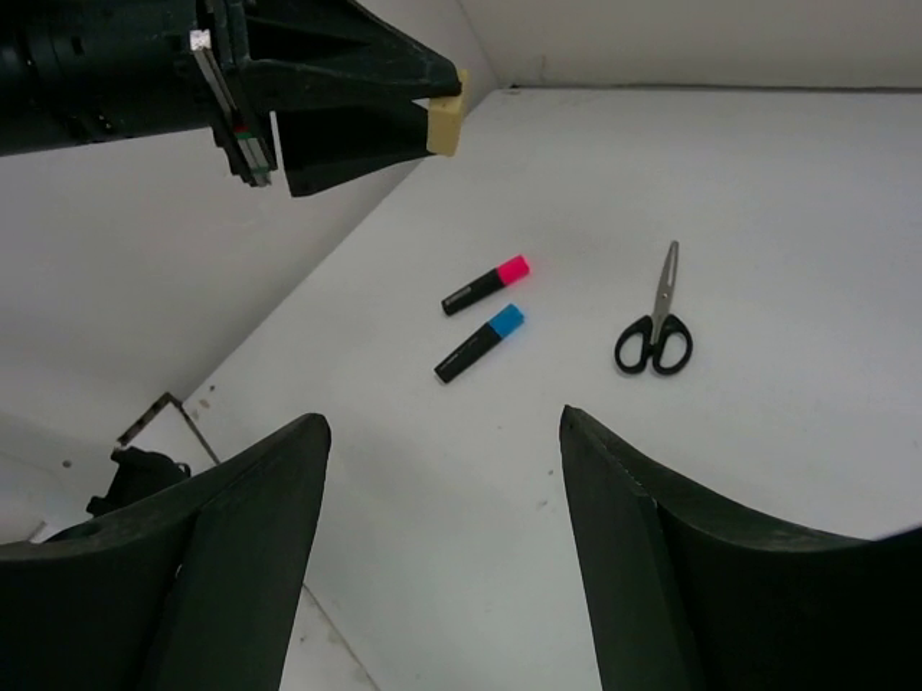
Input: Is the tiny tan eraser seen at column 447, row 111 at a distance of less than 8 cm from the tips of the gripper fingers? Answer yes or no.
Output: no
